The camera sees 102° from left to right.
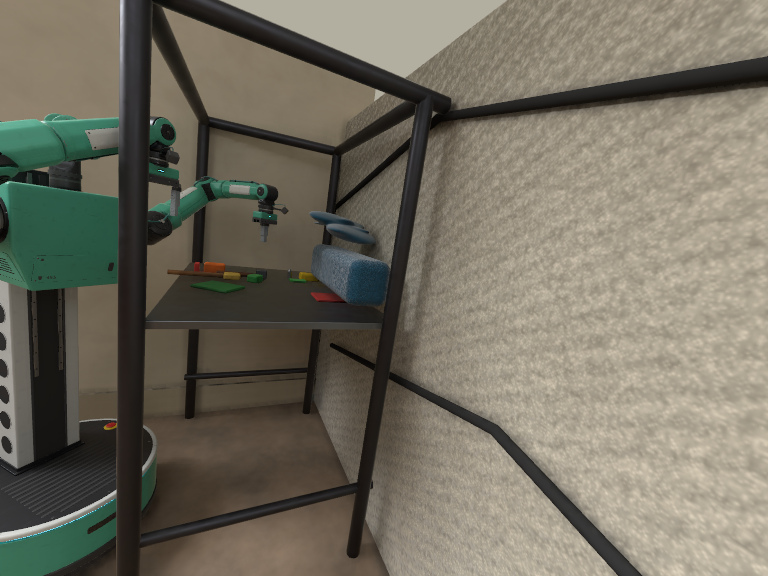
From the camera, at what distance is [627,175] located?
0.555 meters

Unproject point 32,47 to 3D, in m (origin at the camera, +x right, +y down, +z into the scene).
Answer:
(-1.538, -1.052, 1.361)

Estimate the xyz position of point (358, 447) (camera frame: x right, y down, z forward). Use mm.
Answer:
(-125, 784, 1529)

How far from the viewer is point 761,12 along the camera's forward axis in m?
0.422

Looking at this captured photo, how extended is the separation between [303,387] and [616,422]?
2.027m

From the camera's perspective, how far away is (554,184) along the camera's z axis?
0.680 m

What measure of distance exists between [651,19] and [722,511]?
0.777 m

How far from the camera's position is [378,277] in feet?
3.802

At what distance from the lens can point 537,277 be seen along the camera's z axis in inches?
27.68

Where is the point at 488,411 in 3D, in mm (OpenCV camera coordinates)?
(271, 320, 807)

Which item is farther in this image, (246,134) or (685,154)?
(246,134)

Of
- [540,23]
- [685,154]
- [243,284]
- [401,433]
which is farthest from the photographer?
[243,284]

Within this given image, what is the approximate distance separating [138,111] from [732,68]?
104.7 cm

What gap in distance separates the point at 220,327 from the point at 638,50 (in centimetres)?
110.5

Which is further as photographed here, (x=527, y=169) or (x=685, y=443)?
(x=527, y=169)

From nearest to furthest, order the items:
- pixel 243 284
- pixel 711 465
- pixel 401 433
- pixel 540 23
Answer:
1. pixel 711 465
2. pixel 540 23
3. pixel 401 433
4. pixel 243 284

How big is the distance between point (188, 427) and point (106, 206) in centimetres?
138.9

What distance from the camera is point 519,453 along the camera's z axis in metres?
0.698

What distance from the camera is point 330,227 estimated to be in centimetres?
126.3

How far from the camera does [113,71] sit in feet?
4.876

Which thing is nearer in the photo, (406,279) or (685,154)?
(685,154)

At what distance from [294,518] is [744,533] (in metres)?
1.473

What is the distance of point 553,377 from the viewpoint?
65.5 cm
